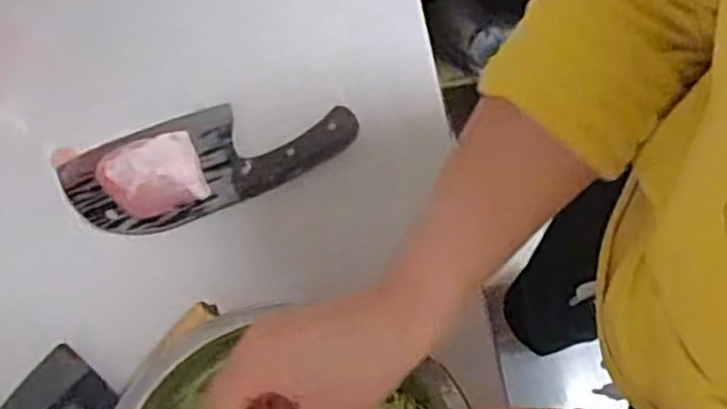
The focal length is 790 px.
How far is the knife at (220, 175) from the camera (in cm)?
67.1
